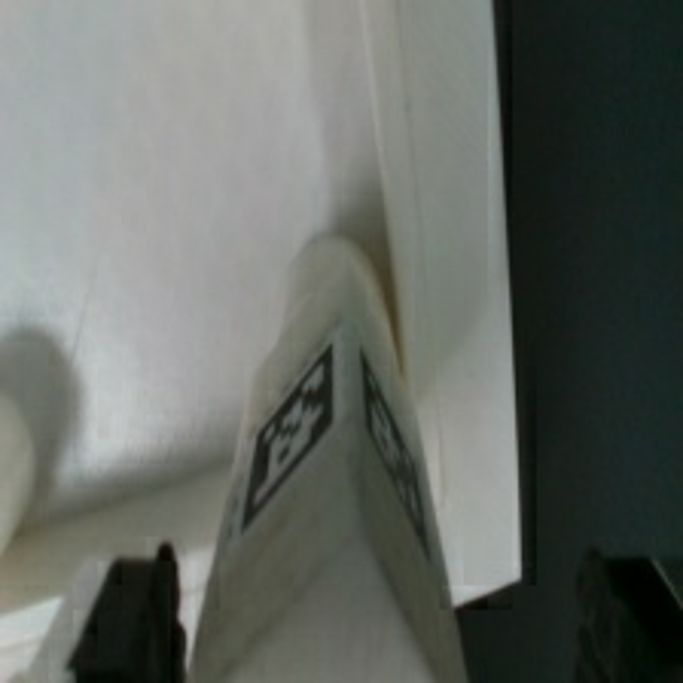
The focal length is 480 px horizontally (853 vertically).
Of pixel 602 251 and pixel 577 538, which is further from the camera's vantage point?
pixel 577 538

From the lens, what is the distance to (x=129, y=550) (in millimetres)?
144

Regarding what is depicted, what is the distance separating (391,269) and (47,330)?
0.106 meters

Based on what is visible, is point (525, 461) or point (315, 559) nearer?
point (315, 559)

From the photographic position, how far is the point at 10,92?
0.133m

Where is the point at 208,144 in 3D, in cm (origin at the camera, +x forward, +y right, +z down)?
(13.8, -3.9, -3.1)

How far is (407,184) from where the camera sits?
116 mm

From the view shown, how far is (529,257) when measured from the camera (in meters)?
0.150

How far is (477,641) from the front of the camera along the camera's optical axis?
0.181 meters

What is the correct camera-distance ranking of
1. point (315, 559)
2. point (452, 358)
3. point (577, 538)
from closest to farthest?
point (315, 559) < point (452, 358) < point (577, 538)

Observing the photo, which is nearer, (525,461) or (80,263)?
(80,263)

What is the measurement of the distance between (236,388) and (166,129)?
0.159 ft

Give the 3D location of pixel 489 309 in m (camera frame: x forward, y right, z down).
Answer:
(0.123, 0.037, -0.004)

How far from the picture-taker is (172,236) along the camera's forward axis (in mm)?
143

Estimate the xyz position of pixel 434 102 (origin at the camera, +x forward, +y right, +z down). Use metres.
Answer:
(0.112, 0.020, -0.031)

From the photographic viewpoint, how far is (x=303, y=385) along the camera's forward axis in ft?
0.323

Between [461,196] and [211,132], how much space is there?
0.071 meters

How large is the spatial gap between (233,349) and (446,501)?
70 mm

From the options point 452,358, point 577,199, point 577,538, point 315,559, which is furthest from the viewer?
point 577,538

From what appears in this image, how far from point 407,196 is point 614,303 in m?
0.082

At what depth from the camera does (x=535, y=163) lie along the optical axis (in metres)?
0.144

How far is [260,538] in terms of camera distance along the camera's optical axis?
3.01 inches
